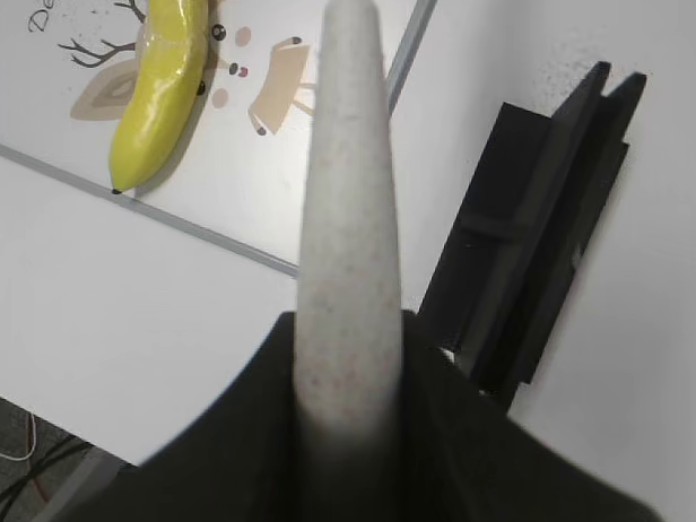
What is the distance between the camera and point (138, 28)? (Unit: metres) 0.378
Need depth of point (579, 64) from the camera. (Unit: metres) 0.331
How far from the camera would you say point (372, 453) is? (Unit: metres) 0.094
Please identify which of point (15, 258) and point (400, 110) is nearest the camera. point (400, 110)
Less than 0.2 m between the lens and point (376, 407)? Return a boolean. True
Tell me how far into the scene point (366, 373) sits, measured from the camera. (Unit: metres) 0.094
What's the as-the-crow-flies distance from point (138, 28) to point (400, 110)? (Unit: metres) 0.189
